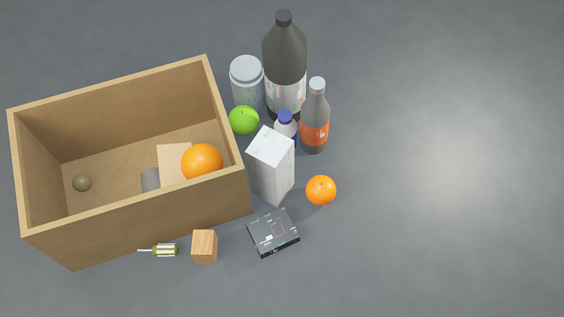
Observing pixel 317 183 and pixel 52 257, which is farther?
pixel 317 183

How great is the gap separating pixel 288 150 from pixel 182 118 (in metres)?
0.318

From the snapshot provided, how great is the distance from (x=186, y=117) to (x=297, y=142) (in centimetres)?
25.1

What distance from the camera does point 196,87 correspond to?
1072mm

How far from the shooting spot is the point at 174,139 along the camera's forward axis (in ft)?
3.857

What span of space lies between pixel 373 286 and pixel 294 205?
22.8 centimetres

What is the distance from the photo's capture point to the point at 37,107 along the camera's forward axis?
0.970m

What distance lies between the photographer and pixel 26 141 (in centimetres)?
98.0

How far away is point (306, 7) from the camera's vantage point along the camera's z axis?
1.343 meters

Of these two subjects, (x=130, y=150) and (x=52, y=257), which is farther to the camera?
(x=130, y=150)

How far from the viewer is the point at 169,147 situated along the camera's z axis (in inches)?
41.69

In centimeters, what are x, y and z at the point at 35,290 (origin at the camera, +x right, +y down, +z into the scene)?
(-48.5, 26.1, 103.3)

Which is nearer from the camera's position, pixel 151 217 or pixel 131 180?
pixel 151 217

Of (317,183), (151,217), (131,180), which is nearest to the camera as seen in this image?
(151,217)

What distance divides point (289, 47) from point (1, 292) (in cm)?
73.9

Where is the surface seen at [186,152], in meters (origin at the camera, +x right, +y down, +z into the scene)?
(-0.181, -0.011, 0.997)

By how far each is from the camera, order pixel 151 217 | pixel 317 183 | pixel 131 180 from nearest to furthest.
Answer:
pixel 151 217 → pixel 317 183 → pixel 131 180

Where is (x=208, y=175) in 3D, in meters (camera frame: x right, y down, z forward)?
(-0.125, 0.028, 0.894)

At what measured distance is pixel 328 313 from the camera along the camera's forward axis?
39.41 inches

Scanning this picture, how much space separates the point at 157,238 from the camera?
1040 millimetres

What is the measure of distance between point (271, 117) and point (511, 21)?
2.153 ft

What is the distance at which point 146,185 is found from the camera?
106.1 centimetres

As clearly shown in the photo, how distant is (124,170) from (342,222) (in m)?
0.485
